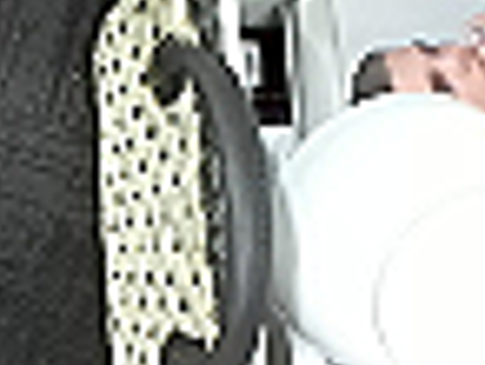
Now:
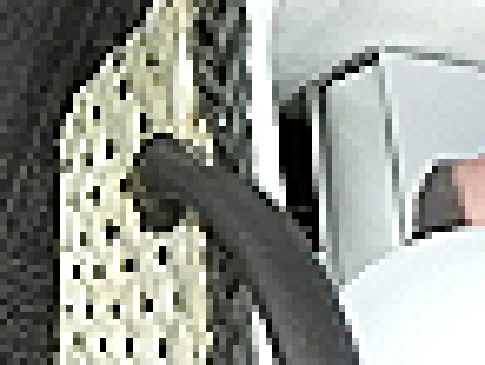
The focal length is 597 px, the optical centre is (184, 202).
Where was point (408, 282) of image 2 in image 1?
[339, 129]
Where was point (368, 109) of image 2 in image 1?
[321, 14]
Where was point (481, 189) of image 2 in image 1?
[406, 71]
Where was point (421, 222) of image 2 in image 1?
[355, 95]
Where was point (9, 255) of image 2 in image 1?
[61, 143]
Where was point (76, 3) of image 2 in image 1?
out of view
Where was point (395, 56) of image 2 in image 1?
out of view
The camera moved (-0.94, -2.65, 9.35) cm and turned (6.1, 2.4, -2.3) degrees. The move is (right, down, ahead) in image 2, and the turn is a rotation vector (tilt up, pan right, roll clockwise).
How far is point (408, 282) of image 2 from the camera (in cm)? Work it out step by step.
Same point in image 1: (339, 129)
Lens distortion: small
With the camera's turn undone = (339, 129) rotated by (-6.1, -2.4, 2.3) degrees = (313, 199)
Disparity in x = 313 - 408 = -95 px
Pixels from centre = 313 - 184 = 129 px
Depth = (focal length * move right - pixels from centre * move ahead) / disparity = (597 * (-0.94) - 129 * 9.35) / (-95) = (-561.18 - 1206.15) / (-95) = -1767.33 / (-95) = 18.6 cm
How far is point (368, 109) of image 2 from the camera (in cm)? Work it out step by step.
Same point in image 1: (321, 14)
Lens distortion: small
With the camera's turn undone = (321, 14) rotated by (-6.1, -2.4, 2.3) degrees = (298, 88)
Disparity in x = 298 - 368 = -70 px
Pixels from centre = 298 - 184 = 114 px
Depth = (focal length * move right - pixels from centre * move ahead) / disparity = (597 * (-0.94) - 114 * 9.35) / (-70) = (-561.18 - 1065.9) / (-70) = -1627.08 / (-70) = 23.2 cm
